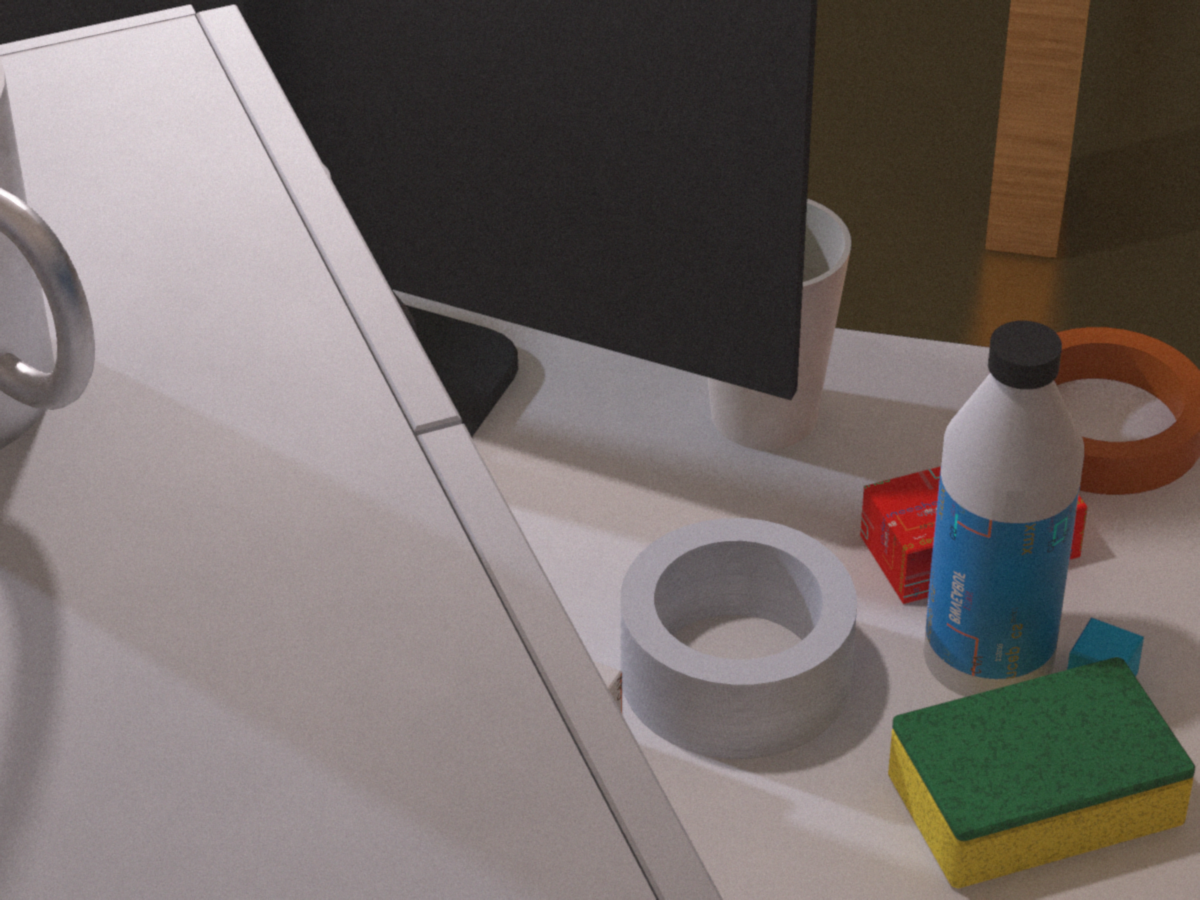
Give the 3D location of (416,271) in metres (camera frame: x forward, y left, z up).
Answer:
(1.366, 0.087, 0.085)

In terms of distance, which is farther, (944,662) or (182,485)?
(944,662)

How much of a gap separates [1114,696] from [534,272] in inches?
12.90

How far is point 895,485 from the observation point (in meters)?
1.366

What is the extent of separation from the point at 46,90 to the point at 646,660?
0.446 m

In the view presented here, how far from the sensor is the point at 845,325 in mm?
2813

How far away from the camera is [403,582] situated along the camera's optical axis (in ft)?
2.488

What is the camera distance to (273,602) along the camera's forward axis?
29.64 inches

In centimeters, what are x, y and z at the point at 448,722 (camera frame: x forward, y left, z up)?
(72.1, 3.8, -6.8)

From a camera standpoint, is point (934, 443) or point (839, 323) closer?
point (934, 443)

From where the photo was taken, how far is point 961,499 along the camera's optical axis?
4.066 feet

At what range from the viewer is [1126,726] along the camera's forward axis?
124.5 centimetres

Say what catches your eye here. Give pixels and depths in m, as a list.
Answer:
- sponge (1039, 771): 1.226 m

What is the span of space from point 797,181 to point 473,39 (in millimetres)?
157

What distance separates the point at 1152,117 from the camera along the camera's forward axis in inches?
120.97

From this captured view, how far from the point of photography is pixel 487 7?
1247mm

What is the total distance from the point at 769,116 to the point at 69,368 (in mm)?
525

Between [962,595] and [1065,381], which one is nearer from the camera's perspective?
[962,595]
